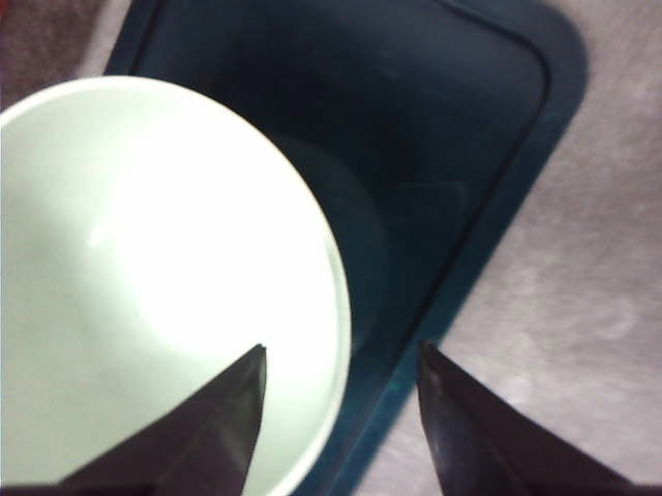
1. Range to point <425, 277>?
Measured from the camera, point <425, 277> is 169 mm away.
2. Depth estimate for point <548, 169>, please.
Seen from the camera, point <548, 169> lies at a depth of 162 mm.
3. What depth does the camera see point <539, 146> at?
Relative to the camera, point <539, 146> sits at a depth of 155 mm.
